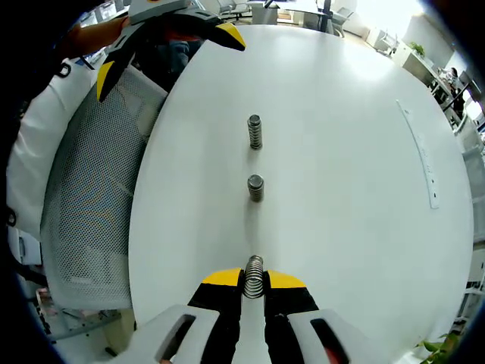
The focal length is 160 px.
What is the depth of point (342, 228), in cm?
18.2
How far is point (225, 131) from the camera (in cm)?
22.7
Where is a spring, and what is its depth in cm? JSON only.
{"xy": [254, 268], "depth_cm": 10.9}
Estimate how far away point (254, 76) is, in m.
0.260
